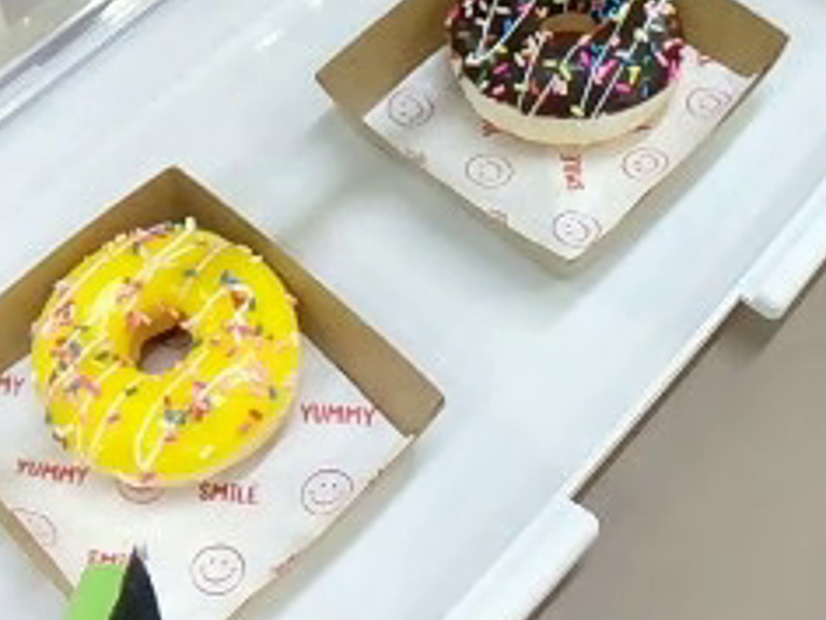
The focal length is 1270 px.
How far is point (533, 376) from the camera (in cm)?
44.3
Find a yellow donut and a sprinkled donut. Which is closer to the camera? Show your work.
Yellow donut: at (180, 422), depth ≈ 40.1 cm
Sprinkled donut: at (561, 26), depth ≈ 48.7 cm
Compare the depths: 40.1 < 48.7
Closer to the camera: yellow donut
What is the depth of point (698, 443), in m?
0.43
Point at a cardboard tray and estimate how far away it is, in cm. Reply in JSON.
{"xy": [726, 26], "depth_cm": 51.4}
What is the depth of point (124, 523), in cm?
40.7
